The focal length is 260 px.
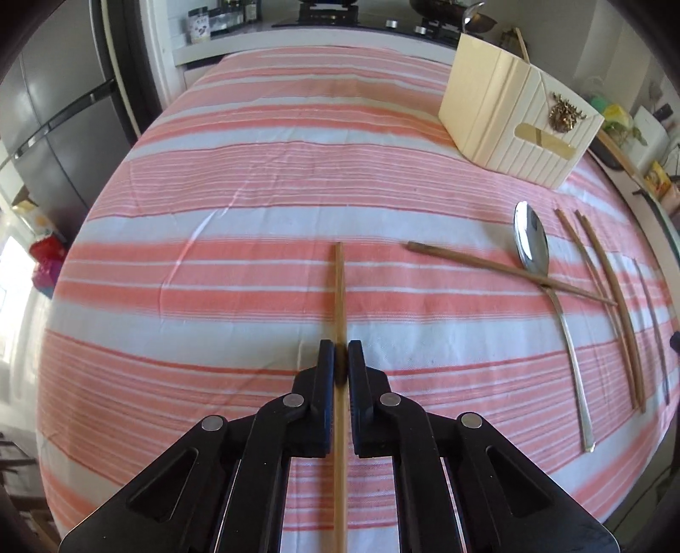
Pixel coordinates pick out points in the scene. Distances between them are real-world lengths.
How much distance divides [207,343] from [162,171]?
0.17 meters

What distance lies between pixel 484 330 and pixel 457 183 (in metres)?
0.13

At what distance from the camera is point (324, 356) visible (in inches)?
4.08

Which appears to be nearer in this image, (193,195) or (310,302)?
(310,302)

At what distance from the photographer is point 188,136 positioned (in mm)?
211

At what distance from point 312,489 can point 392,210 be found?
0.566ft

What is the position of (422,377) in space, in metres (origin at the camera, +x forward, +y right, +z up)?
(0.121, 0.043, -0.048)

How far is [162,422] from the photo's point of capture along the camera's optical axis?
0.320 ft

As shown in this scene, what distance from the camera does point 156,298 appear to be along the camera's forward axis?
0.427 ft

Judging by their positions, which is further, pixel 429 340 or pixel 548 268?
pixel 548 268

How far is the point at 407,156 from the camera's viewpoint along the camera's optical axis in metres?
0.21

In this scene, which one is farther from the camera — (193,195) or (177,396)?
(193,195)

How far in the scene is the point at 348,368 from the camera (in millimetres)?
107

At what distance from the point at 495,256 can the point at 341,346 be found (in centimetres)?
12.8

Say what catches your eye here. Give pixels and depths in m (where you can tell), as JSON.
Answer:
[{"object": "grey fridge", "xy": [55, 127]}, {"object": "metal spoon", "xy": [531, 241], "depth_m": 0.156}, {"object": "bamboo chopstick", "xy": [338, 294], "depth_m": 0.140}, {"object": "cream ribbed utensil holder", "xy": [516, 123], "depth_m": 0.165}]

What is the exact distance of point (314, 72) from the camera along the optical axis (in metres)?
0.31

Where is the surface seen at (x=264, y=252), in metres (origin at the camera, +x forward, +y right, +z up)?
(0.150, -0.043, 0.017)

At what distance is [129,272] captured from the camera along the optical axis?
13.6 cm
